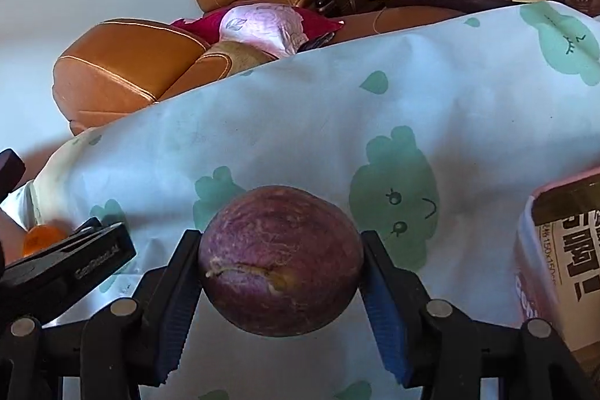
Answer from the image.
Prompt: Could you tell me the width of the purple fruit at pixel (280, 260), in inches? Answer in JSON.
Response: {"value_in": 1.8}

